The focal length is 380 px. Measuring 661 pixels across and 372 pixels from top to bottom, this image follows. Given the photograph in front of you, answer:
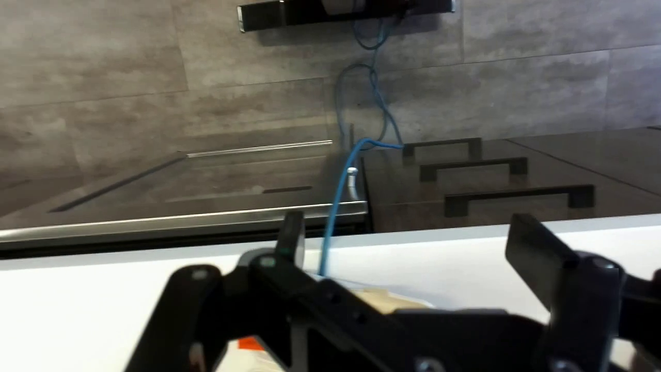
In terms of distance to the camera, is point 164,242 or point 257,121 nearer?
point 164,242

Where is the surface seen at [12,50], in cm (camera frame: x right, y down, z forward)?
(-108.1, -46.1, 127.9)

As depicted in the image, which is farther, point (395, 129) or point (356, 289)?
point (395, 129)

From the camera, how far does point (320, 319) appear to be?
0.085 m

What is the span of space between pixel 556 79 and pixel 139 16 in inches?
54.29

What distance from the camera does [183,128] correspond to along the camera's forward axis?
1330mm

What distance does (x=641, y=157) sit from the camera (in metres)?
0.825

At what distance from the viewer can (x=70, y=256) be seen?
53.3 centimetres

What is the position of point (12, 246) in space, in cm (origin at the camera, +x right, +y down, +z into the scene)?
(-47.3, 8.7, 56.0)

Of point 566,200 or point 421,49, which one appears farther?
point 421,49

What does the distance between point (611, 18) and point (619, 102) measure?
0.269 meters

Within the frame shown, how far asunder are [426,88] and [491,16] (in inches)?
11.55

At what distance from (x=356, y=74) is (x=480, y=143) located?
0.459m

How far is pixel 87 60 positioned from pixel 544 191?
1.416m

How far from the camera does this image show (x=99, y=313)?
52.1 cm

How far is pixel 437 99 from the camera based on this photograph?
4.186 ft

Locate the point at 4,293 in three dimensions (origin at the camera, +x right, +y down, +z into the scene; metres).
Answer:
(-0.449, 0.145, 0.518)

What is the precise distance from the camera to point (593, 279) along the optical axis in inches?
4.10

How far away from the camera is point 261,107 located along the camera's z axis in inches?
51.01

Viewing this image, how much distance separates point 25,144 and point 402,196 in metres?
1.422

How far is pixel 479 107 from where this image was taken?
127.8 centimetres

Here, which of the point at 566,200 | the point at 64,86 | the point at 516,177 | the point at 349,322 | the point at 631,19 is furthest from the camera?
the point at 64,86

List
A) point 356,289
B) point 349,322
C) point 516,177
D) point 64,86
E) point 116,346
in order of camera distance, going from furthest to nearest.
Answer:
point 64,86, point 516,177, point 116,346, point 356,289, point 349,322
